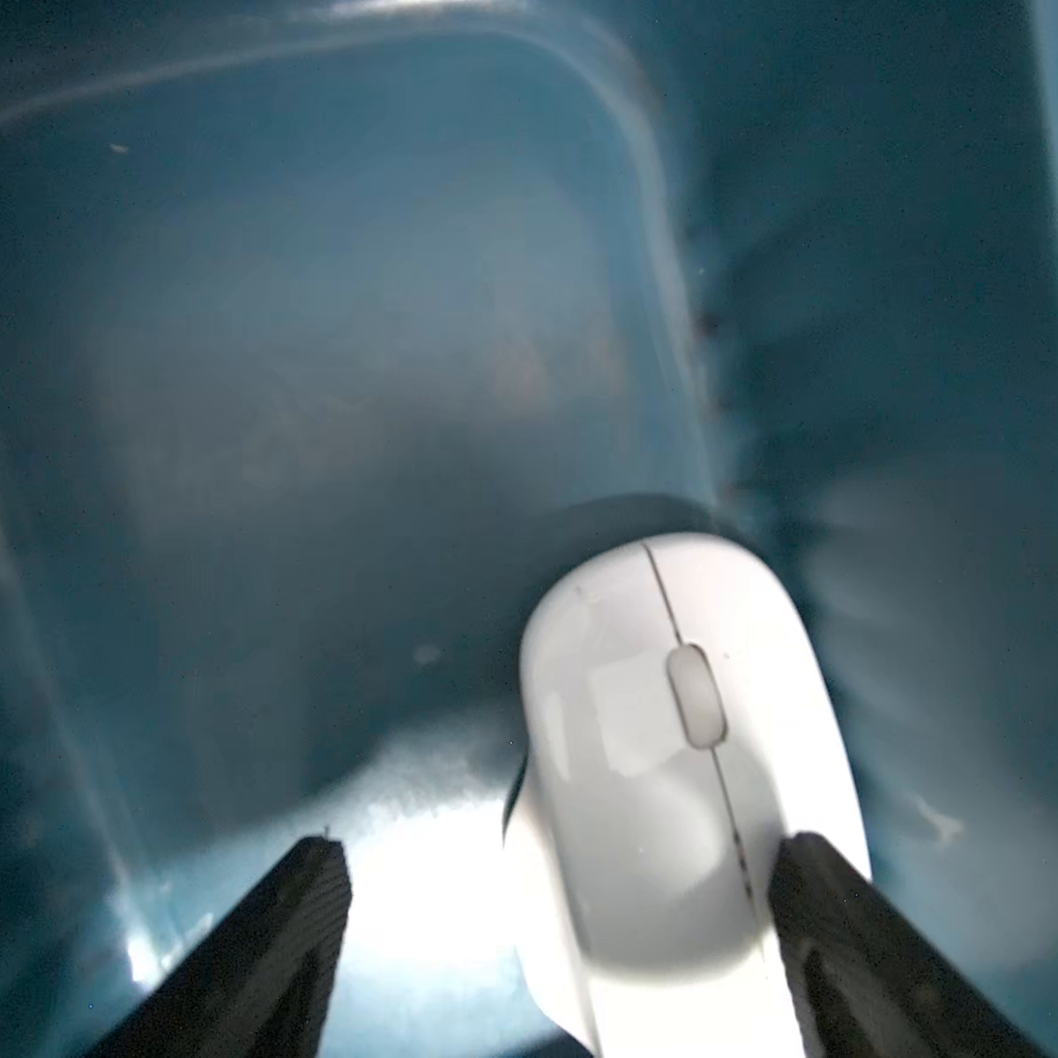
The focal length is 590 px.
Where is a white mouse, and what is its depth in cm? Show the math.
Location: (685, 736)
Endpoints: (518, 796), (855, 796)
Span in the image = 855 - 518 = 337 px
True span ≈ 5.7 cm
Distance = focal length * true span / span in the image = 590 * 5.7 / 337 = 10.0 cm
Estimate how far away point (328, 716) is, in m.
0.110
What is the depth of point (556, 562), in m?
0.114
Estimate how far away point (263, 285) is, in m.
0.101
